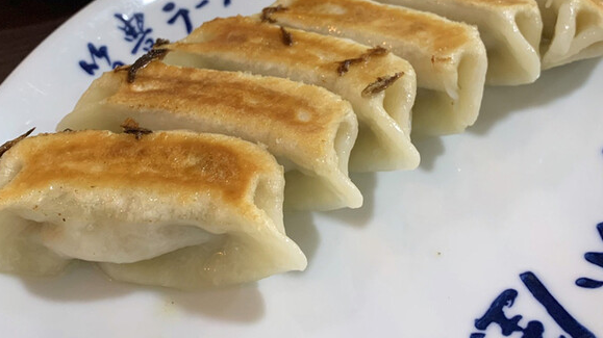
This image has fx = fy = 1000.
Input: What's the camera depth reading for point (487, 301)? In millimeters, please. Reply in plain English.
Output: The depth of point (487, 301) is 278 millimeters.
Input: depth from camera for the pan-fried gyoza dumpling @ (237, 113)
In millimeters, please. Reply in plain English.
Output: The z-distance from the camera to the pan-fried gyoza dumpling @ (237, 113) is 284 millimeters.
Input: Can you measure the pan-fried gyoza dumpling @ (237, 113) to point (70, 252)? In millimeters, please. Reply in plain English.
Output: Going straight from the pan-fried gyoza dumpling @ (237, 113) to point (70, 252) covers 60 millimeters.
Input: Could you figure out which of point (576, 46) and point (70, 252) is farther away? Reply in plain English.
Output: Between point (576, 46) and point (70, 252), the greater distance from the camera belongs to point (576, 46).
